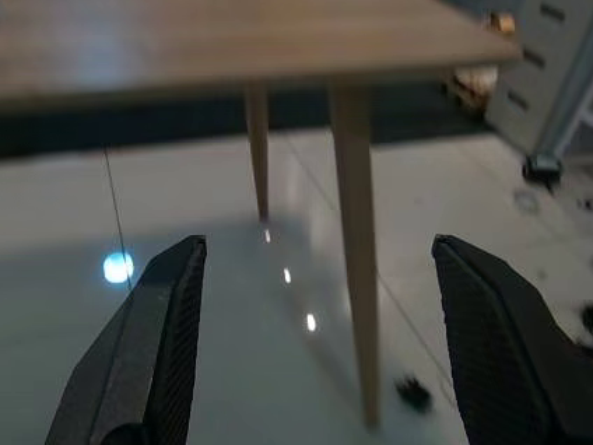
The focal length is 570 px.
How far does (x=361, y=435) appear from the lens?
978 millimetres

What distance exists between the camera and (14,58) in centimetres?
43.3

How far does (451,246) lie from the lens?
0.344ft

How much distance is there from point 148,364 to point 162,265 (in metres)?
0.02

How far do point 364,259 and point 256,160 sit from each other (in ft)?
1.75

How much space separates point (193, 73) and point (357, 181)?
1.053 ft

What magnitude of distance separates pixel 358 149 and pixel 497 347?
61.9cm

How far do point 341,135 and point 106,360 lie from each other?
62.1cm

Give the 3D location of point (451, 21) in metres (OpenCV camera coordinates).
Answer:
(0.165, -0.216, 0.614)

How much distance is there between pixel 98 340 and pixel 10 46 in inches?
17.82

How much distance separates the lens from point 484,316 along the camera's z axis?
0.09 metres

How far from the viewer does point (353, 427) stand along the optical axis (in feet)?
3.24

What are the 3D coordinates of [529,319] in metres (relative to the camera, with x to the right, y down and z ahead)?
(0.033, 0.013, 0.084)

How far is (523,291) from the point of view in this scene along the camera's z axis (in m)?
0.09

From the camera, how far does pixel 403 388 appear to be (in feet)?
3.45

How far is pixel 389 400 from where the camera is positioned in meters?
1.04

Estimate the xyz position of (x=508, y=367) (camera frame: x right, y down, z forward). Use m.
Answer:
(0.028, 0.019, 0.079)

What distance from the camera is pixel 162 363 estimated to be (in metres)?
0.07
